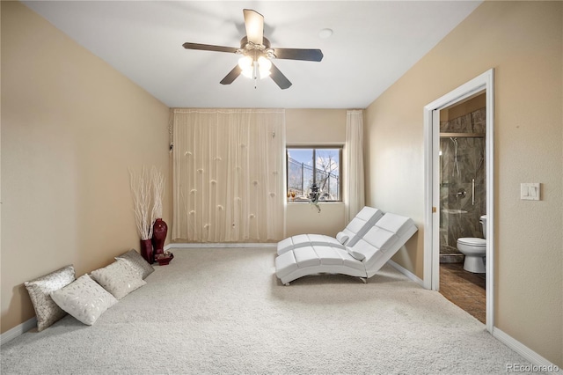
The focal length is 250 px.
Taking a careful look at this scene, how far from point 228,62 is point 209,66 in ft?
0.83

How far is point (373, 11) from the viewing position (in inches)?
80.3

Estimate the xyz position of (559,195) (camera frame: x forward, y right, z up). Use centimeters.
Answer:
(147, 164, -5)

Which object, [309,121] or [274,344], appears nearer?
[274,344]

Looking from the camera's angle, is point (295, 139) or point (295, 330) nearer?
point (295, 330)

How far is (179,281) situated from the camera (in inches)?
121

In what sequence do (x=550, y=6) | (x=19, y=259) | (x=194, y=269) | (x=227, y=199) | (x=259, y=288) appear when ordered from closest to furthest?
(x=550, y=6), (x=19, y=259), (x=259, y=288), (x=194, y=269), (x=227, y=199)

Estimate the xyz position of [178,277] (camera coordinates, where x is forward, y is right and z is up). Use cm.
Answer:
(318, -132, -115)

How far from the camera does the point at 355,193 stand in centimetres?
463

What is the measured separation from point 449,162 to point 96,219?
5.08 metres

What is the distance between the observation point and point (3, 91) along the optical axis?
1.83 m

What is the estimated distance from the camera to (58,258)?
228 centimetres

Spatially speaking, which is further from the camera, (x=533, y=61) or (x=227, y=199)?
(x=227, y=199)

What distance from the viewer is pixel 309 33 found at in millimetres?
2357

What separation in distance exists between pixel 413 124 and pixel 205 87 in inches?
113

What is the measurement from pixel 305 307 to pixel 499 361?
55.5 inches

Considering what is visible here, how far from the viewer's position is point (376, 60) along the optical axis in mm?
2846

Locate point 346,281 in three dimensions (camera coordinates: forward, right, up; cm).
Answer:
(302, 79, -114)

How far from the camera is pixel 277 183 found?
4.68 metres

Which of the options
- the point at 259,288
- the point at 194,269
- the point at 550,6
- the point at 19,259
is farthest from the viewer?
the point at 194,269

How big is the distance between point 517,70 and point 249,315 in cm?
279

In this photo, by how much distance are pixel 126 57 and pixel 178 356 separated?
118 inches

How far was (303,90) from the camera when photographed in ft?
12.3
